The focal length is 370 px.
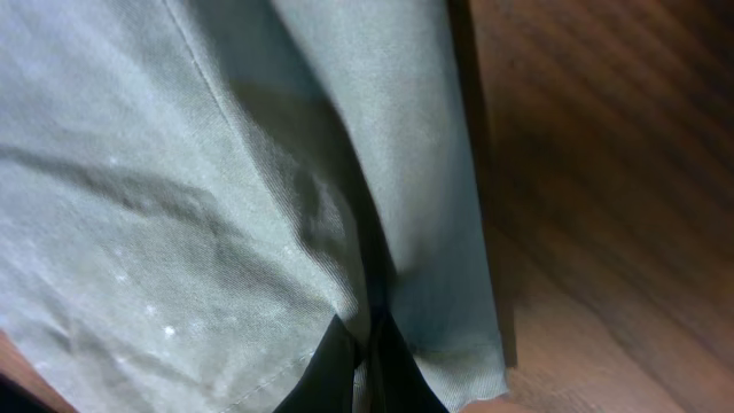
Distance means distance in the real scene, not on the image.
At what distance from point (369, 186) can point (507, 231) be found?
3.3 cm

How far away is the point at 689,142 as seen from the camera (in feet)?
0.23

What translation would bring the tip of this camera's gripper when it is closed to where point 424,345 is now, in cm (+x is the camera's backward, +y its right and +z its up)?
(-0.7, 1.7, -0.4)

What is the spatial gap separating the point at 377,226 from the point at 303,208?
1.9cm

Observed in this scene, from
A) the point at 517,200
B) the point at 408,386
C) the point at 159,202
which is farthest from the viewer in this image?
the point at 159,202

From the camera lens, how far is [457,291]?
9.3 centimetres

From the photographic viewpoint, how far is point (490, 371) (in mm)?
100

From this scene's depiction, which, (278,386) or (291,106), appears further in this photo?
(278,386)

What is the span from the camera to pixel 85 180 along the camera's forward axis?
0.11 meters

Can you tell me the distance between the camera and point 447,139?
0.08 metres

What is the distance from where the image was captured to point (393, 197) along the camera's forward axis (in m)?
0.09

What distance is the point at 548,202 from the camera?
83 mm

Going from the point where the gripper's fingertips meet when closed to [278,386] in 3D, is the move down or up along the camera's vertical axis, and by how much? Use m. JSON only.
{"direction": "down", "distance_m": 0.026}

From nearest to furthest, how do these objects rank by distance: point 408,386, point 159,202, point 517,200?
1. point 408,386
2. point 517,200
3. point 159,202

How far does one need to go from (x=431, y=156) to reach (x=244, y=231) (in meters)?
0.06

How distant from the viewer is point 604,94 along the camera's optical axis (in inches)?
2.82

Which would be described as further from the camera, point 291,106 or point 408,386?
point 291,106

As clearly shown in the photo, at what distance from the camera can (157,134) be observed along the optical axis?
0.10 meters

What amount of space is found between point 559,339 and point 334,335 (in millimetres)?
60

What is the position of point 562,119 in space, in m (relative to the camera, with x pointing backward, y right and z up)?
(-0.075, 0.040, 0.017)

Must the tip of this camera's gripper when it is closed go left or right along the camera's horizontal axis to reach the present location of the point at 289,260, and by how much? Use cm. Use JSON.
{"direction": "left", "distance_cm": 2.0}

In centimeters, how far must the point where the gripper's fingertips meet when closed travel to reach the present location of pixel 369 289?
1.3

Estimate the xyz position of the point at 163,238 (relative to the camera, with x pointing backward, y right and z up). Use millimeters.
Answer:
(-110, -60, -10)

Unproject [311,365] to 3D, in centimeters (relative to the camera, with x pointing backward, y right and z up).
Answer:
(-6.9, -1.0, -3.0)

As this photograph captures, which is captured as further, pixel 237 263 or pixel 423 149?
pixel 237 263
